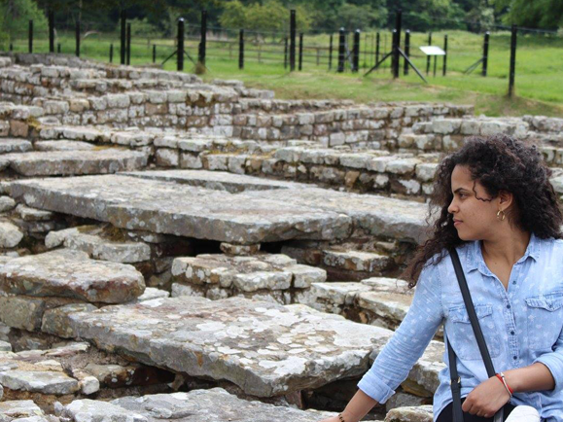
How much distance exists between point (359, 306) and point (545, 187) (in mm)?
3087

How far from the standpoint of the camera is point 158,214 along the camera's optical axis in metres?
7.70

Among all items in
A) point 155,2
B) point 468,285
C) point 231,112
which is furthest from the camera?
point 155,2

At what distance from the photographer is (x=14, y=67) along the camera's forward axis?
71.1 feet

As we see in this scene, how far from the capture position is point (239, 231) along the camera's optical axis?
7.37 meters

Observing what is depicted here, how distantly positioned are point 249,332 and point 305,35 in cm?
4218

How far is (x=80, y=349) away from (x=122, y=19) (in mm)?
24090

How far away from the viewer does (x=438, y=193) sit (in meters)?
3.62

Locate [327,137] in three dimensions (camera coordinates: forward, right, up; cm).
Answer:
(1780, 87, 139)

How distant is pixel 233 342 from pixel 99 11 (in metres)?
47.5

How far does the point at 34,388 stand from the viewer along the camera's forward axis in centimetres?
471

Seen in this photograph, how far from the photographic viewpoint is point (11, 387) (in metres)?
4.73

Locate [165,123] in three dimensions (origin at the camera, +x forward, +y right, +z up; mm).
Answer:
(16814, -2059, 1566)

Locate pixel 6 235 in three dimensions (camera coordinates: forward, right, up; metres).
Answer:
(8.47, -2.46, -0.22)

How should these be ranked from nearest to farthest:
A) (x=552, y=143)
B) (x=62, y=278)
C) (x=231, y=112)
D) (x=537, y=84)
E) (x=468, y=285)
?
1. (x=468, y=285)
2. (x=62, y=278)
3. (x=552, y=143)
4. (x=231, y=112)
5. (x=537, y=84)

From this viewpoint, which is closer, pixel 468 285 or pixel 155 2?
pixel 468 285

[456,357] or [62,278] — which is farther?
[62,278]

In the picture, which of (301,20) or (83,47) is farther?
(301,20)

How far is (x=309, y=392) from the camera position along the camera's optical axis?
524 cm

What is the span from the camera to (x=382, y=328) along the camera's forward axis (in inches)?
230

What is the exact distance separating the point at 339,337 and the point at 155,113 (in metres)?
11.9

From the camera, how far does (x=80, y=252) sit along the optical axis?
7253 millimetres

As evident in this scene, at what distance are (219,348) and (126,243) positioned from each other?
3039mm
